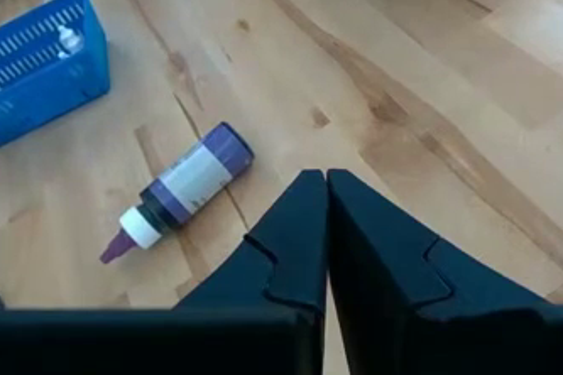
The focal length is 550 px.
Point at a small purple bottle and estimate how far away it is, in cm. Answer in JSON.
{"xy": [212, 164], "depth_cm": 36.0}
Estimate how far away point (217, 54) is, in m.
0.480
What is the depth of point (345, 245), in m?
0.084
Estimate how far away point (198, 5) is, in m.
0.541
